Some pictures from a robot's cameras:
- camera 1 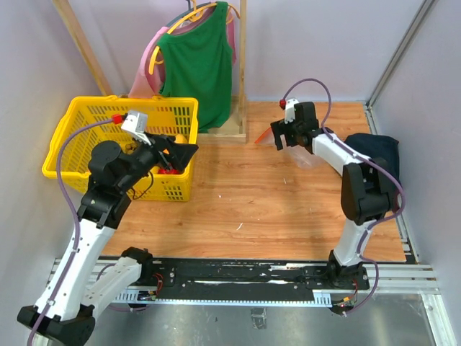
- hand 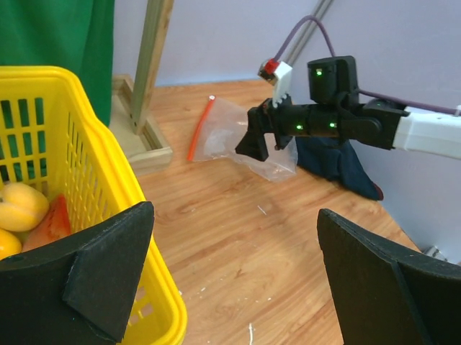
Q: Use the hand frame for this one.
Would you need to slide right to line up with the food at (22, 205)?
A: No
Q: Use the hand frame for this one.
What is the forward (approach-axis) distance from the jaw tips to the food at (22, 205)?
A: 11.4 centimetres or so.
